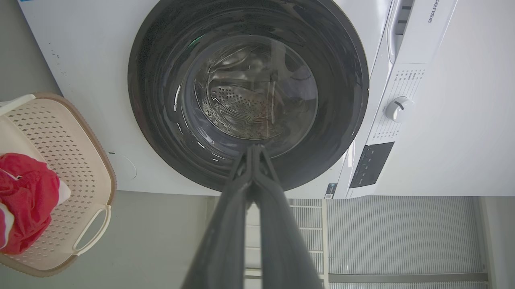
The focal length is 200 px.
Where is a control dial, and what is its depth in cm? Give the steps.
Location: (399, 108)
Opposite edges: (393, 121), (405, 97)
Size in pixels = sqrt((405 - 393)^2 + (121 - 97)^2) = 27 px
Real size: about 5.7 cm
Depth = focal length * real size / size in pixels = 200 * 5.7 / 27 = 42.2 cm
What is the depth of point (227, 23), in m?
0.365
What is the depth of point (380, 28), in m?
0.361
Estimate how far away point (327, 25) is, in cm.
34.0
